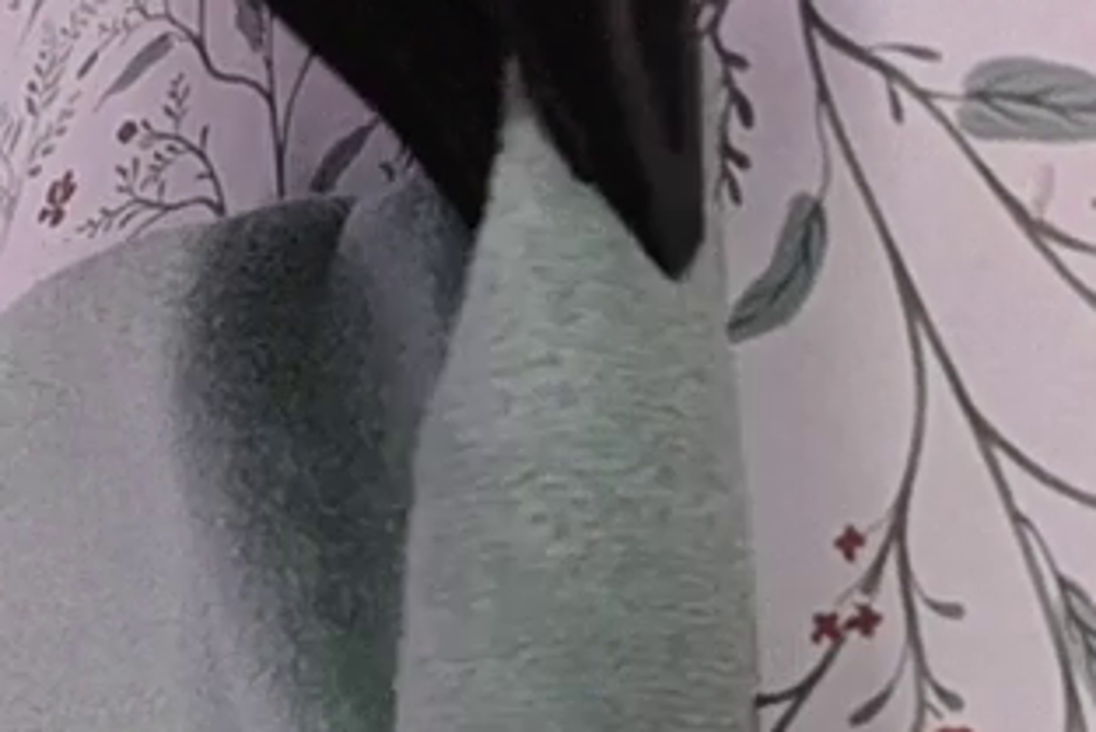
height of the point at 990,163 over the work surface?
The point at 990,163 is 0 inches above the work surface.

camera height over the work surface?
The lens's height over the work surface is 5 inches.

